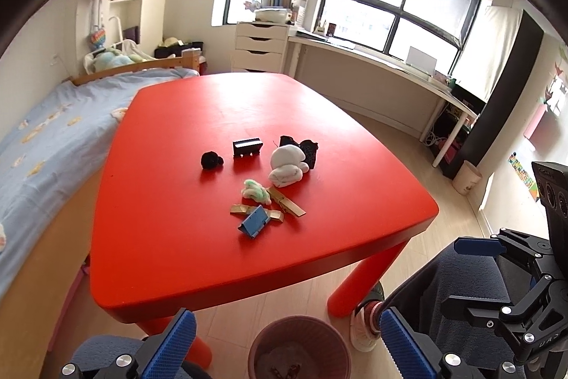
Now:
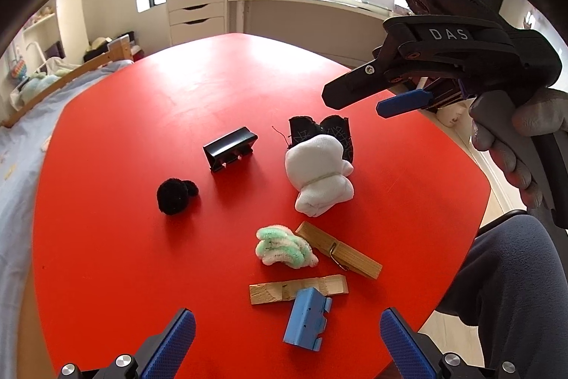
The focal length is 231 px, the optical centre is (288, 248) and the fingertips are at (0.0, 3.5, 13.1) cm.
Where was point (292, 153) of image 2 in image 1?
[274, 151]
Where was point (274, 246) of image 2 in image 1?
[249, 187]
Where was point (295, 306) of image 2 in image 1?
[250, 213]
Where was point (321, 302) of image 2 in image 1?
[264, 217]
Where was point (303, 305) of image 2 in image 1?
[253, 211]
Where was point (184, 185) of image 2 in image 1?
[217, 157]
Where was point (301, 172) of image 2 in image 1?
[276, 161]
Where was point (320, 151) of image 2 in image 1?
[286, 151]
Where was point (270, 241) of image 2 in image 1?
[248, 185]
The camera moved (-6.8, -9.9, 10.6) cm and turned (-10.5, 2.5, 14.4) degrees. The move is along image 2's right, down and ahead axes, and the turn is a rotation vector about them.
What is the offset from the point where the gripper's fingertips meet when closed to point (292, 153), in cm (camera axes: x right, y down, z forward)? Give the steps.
In image 1: (274, 151)
Lens distortion: too large to triangulate
Estimated depth: about 14.0 cm
Right of the camera: about 0.3 cm
Down from the camera: about -6.1 cm
Offset = (right, down, depth) - fingertips = (0.3, -6.1, 14.0) - (0.0, 3.5, 13.1) = (0.3, -9.6, 0.9) cm
If I closed now, would that point be between the fingertips? no
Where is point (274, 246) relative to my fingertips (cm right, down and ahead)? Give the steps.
In image 1: (249, 187)
Lens distortion: small
Corrected for the turn = (249, 187) rotated by (10.5, -2.5, -14.4) degrees = (215, 153)
Disparity in y = 153 - 246 = -93 px
Pixels from centre = 153 - 248 = -95 px
Depth = (focal length * move down - pixels from centre * move ahead) / disparity = (231 * (-9.9) - (-95) * 10.6) / (-93) = (-2286.9 - (-1007)) / (-93) = -1279.9 / (-93) = 13.8 cm
Right of the camera = (x - centre x) * depth / focal length = (274 - 288) * 13.8 / 231 = -0.8 cm
Down from the camera = (y - centre y) * depth / focal length = (246 - 248) * 13.8 / 231 = -0.1 cm
Offset = (right, down, depth) - fingertips = (-0.8, -0.1, 13.8) - (0.0, 3.5, 13.1) = (-0.8, -3.6, 0.7) cm
If I closed now, would that point be between the fingertips? no
